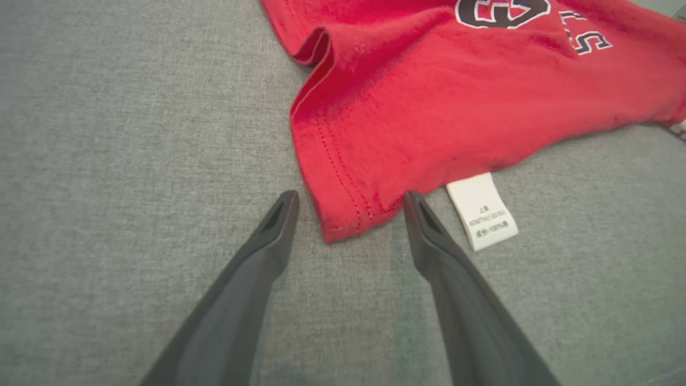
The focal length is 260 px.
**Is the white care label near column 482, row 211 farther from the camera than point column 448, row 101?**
no

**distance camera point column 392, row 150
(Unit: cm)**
12.2 cm

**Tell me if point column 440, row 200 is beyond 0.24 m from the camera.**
no

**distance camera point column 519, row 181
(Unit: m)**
0.130 m

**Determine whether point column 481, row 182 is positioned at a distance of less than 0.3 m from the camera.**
yes

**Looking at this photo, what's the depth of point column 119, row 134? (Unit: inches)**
4.1 in

